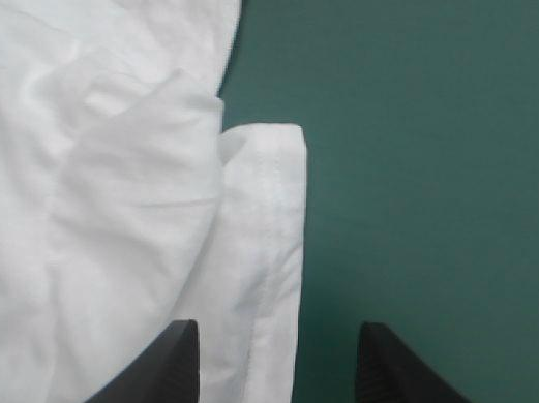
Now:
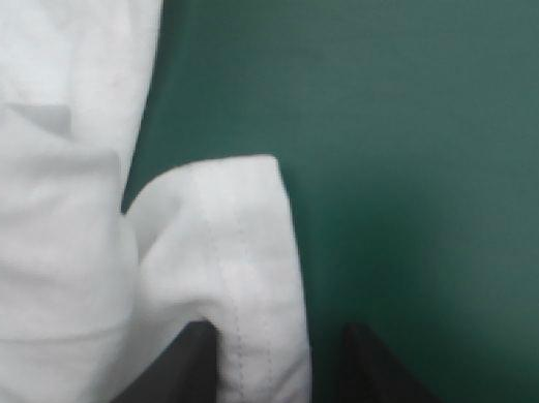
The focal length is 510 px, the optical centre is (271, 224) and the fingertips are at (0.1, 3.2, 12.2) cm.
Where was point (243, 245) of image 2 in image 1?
[277, 171]
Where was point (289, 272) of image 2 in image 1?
[300, 190]
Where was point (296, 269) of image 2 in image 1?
[304, 189]
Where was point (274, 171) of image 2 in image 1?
[299, 133]
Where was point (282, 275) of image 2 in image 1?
[296, 192]
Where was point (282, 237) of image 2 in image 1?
[300, 169]
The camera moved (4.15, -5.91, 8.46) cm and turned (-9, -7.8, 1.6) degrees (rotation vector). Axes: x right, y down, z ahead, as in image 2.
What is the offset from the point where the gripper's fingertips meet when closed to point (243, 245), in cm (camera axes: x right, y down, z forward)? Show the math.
Match in image 1: (277, 171)
Lens distortion: small
Without the rotation = (277, 171) rotated by (9, 7.8, -1.6) degrees = (346, 86)
Shift in y = 86 − 245 = -159 px
Pixels from centre = 86 − 224 = -138 px
Depth = (focal length × move down − pixels from centre × move ahead) / shift = (510 × (-5.91) − (-138) × 8.46) / (-159) = (-3014.1 − (-1167.48)) / (-159) = -1846.62 / (-159) = 11.6 cm
Right of the camera = (x − centre x) × depth / focal length = (243 − 271) × 11.6 / 510 = -0.6 cm
Down from the camera = (y − centre y) × depth / focal length = (245 − 224) × 11.6 / 510 = 0.5 cm
From the fingertips = (right, down, depth) − fingertips = (-0.6, 0.5, 11.6) − (0.1, 3.2, 12.2) = (-0.7, -2.7, -0.6) cm
Would closing now pinch that exact spot? no
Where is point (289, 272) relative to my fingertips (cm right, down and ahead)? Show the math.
Match in image 1: (300, 190)
Lens distortion: small
Without the rotation = (300, 190) rotated by (9, 7.8, -1.6) degrees = (370, 105)
Shift in y = 105 − 272 = -167 px
Pixels from centre = 105 − 224 = -119 px
Depth = (focal length × move down − pixels from centre × move ahead) / shift = (510 × (-5.91) − (-119) × 8.46) / (-167) = (-3014.1 − (-1006.74)) / (-167) = -2007.36 / (-167) = 12.0 cm
Right of the camera = (x − centre x) × depth / focal length = (289 − 271) × 12.0 / 510 = 0.4 cm
Down from the camera = (y − centre y) × depth / focal length = (272 − 224) × 12.0 / 510 = 1.1 cm
From the fingertips = (right, down, depth) − fingertips = (0.4, 1.1, 12.0) − (0.1, 3.2, 12.2) = (0.3, -2.1, -0.2) cm
Would closing now pinch that exact spot? no
